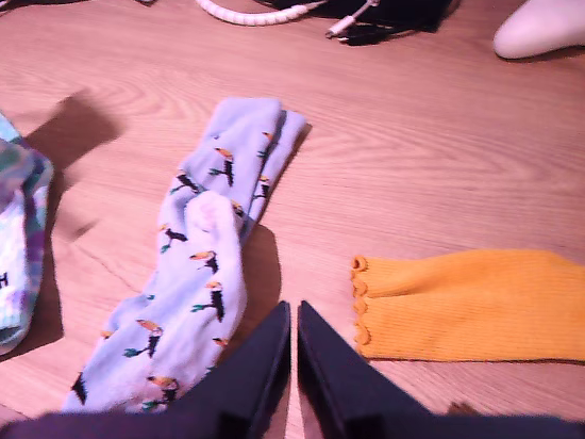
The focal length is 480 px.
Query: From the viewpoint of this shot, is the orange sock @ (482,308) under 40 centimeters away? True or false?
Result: true
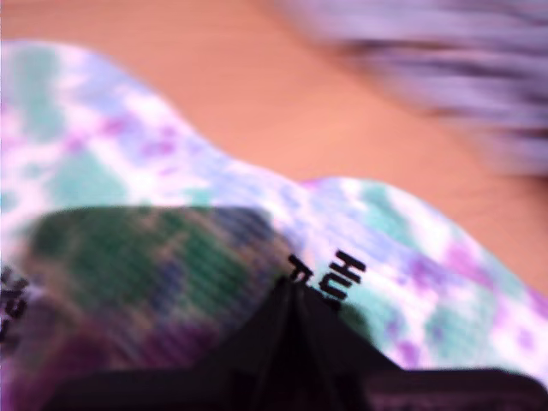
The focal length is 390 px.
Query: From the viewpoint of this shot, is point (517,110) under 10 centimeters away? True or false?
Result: false
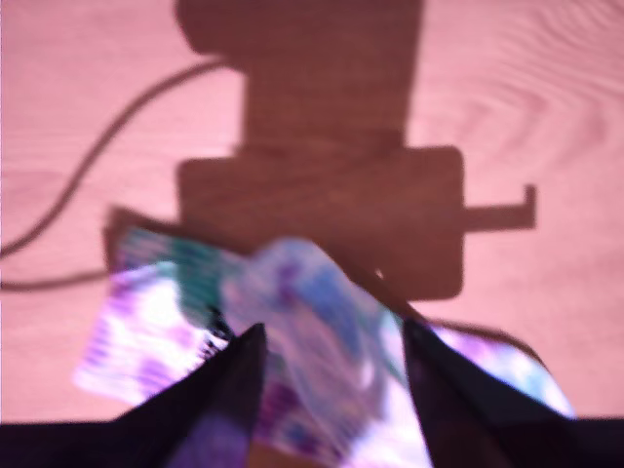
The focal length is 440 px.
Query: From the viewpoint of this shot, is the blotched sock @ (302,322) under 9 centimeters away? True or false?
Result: false
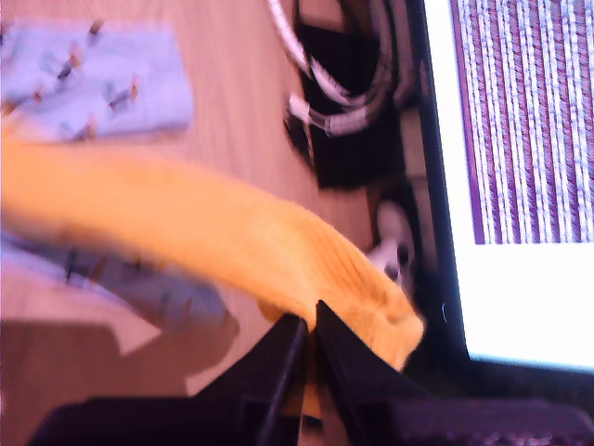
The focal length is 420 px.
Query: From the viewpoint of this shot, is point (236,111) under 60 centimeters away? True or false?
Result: true
